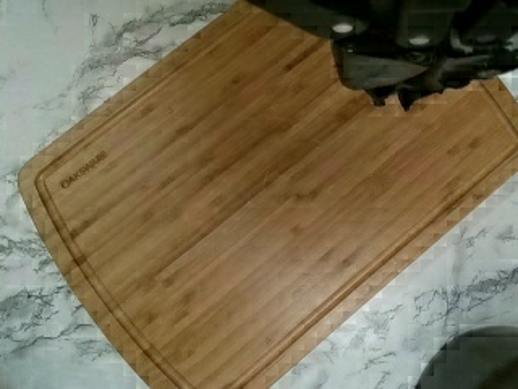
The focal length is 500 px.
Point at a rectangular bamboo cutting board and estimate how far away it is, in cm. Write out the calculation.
Position in the image: (279, 211)
Edges: (170, 55), (374, 293)
Span in the image = sqrt((374 - 170)^2 + (293 - 55)^2) = 313 px
True span ≈ 29.2 cm
Depth = focal length * true span / span in the image = 500 * 29.2 / 313 = 46.6 cm
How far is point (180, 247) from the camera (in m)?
0.447
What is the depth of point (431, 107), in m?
0.465
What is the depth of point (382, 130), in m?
0.462
